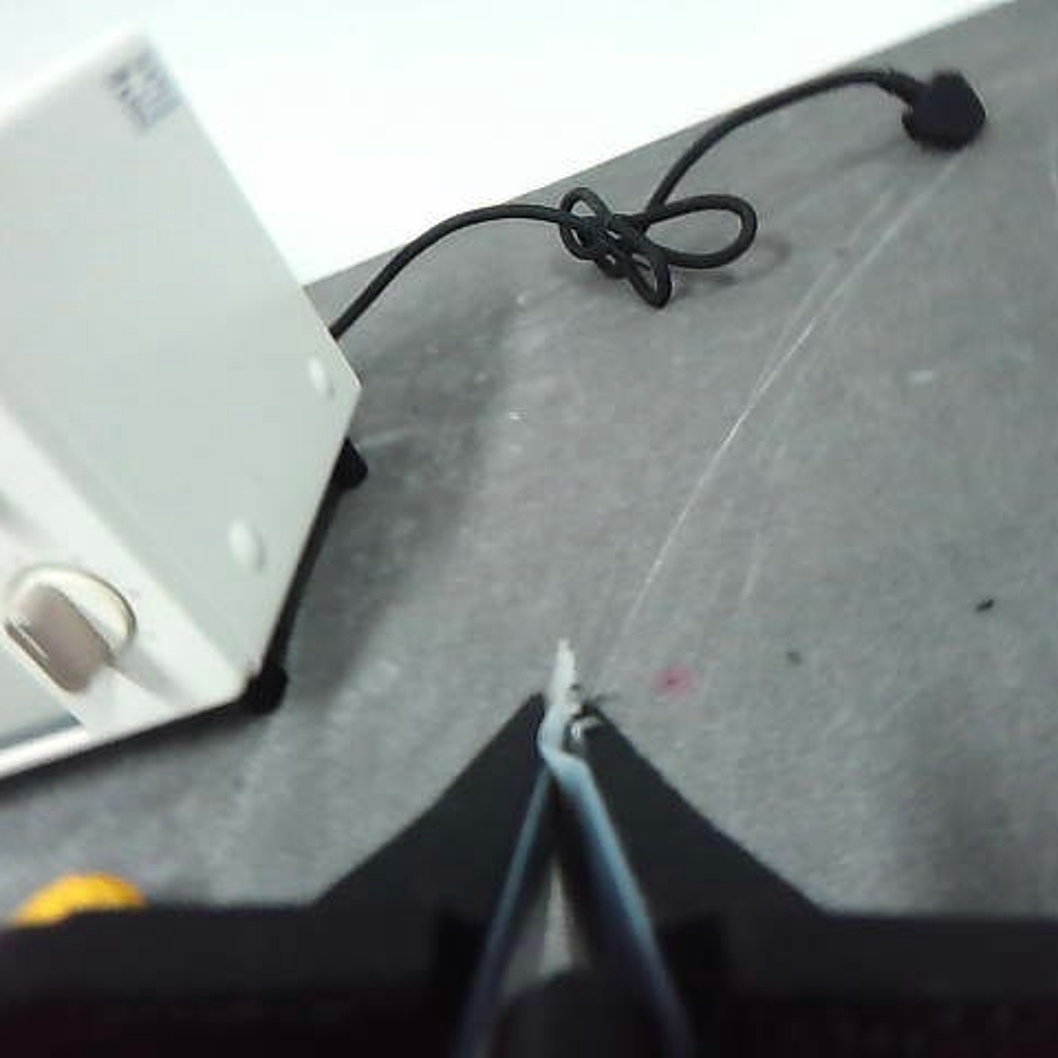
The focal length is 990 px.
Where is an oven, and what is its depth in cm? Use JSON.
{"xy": [106, 331], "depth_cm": 30.6}
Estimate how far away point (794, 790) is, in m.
0.247
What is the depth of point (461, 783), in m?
0.102
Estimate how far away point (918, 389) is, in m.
0.352
